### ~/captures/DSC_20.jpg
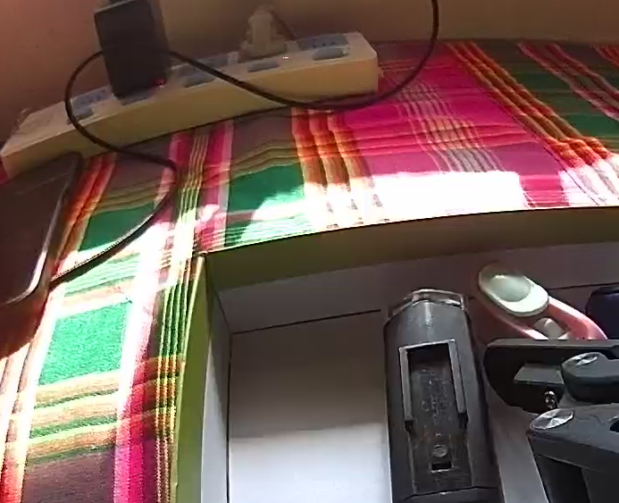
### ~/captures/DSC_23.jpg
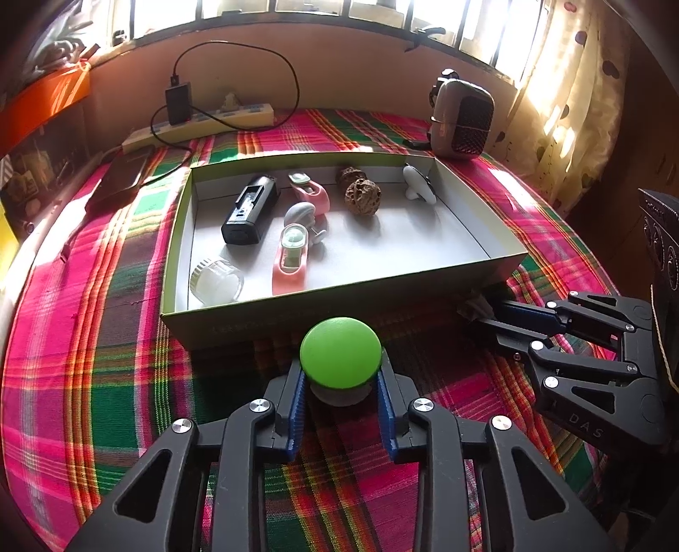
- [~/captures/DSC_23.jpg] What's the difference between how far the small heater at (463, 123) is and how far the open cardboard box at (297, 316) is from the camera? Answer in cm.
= 16.4
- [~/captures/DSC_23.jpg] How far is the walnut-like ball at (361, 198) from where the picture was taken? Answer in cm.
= 19.2
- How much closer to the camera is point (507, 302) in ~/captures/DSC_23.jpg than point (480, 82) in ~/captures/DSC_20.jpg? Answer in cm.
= 20.7
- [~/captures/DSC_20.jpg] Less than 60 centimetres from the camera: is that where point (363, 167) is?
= yep
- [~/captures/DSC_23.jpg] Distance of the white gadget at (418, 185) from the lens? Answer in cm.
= 21.6
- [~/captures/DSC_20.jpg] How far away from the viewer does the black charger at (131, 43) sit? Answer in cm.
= 33.5
